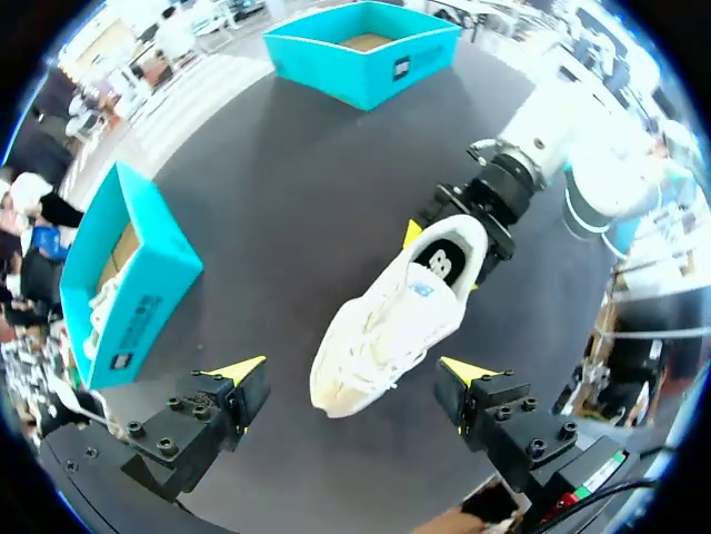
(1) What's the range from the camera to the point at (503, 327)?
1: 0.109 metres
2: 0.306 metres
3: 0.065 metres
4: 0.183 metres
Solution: 2: 0.306 metres
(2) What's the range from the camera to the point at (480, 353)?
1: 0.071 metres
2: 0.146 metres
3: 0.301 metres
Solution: 3: 0.301 metres
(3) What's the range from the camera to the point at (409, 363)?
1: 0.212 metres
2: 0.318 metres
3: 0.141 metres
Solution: 1: 0.212 metres
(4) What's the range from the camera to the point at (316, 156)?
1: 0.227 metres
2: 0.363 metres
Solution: 2: 0.363 metres
